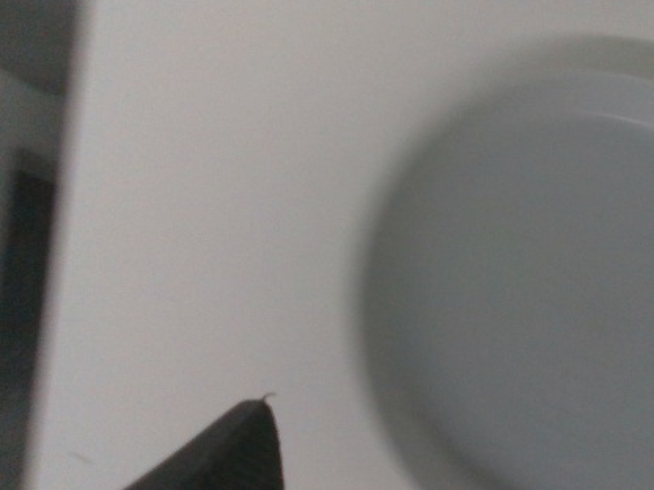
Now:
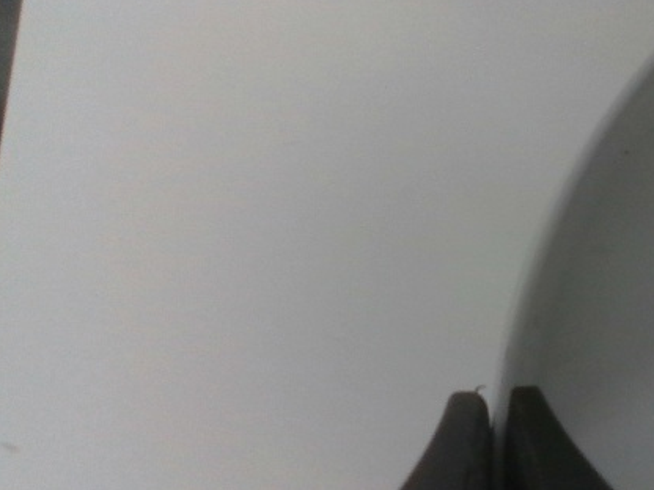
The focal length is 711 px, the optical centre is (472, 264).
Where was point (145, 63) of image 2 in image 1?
[178, 133]
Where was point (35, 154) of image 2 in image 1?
[90, 210]
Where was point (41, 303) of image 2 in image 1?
[93, 331]
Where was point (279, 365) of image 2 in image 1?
[285, 380]
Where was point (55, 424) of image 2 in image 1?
[103, 432]
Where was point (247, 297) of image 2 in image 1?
[259, 323]
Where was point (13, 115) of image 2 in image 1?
[73, 179]
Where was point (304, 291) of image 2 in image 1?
[306, 317]
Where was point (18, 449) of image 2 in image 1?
[72, 453]
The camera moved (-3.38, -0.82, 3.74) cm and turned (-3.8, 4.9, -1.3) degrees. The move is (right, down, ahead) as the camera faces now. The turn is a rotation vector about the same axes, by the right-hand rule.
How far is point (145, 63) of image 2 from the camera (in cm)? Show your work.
Same point in image 1: (178, 133)
Lens distortion: small
Without the rotation = (178, 133) rotated by (3.8, -4.9, 1.3) degrees = (103, 69)
Shift in x = 103 − 145 = -42 px
Pixels from centre = 103 − 472 = -369 px
Depth = (focal length × move right − pixels from centre × move ahead) / shift = (711 × (-3.38) − (-369) × 3.74) / (-42) = (-2403.18 − (-1380.06)) / (-42) = -1023.12 / (-42) = 24.4 cm
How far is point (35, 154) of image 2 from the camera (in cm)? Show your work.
Same point in image 1: (90, 210)
Lens distortion: small
Without the rotation = (90, 210) rotated by (3.8, -4.9, 1.3) degrees = (6, 148)
Shift in x = 6 − 35 = -29 px
Pixels from centre = 6 − 472 = -466 px
Depth = (focal length × move right − pixels from centre × move ahead) / shift = (711 × (-3.38) − (-466) × 3.74) / (-29) = (-2403.18 − (-1742.84)) / (-29) = -660.34 / (-29) = 22.8 cm
